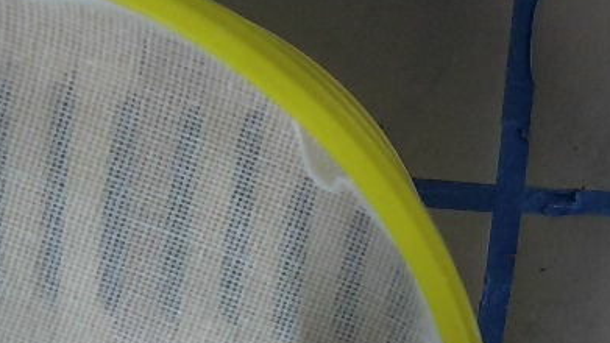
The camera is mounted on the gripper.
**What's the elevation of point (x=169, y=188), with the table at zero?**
Approx. 8.2 centimetres.

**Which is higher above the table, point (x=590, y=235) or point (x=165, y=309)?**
Point (x=165, y=309).

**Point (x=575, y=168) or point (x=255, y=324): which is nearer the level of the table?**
Point (x=575, y=168).

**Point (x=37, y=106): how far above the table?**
Approx. 8.3 centimetres.

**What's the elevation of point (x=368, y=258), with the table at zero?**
Approx. 8.7 centimetres.

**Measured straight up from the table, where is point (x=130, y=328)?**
Approx. 8.1 centimetres.

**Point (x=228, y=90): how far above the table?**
Approx. 8.6 centimetres.

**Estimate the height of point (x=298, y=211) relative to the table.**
Approx. 8.5 centimetres.

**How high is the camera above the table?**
Approx. 24.6 centimetres.

